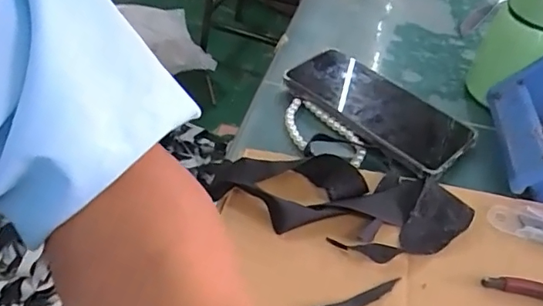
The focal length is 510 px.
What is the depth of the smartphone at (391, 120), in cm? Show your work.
Edge pixels: (298, 64), (458, 158)
Real size across the line of sight ≈ 16.0 cm
Apparent size = √((458 − 298)² + (158 − 64)²) = 186 px
Depth = focal length × real size ÷ apparent size = 510 × 16.0 ÷ 186 = 43.9 cm
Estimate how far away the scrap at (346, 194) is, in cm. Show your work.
Edge pixels: (216, 173), (461, 232)
Real size across the line of sight ≈ 17.7 cm
Apparent size = √((461 − 216)² + (232 − 173)²) = 252 px
Depth = focal length × real size ÷ apparent size = 510 × 17.7 ÷ 252 = 35.8 cm
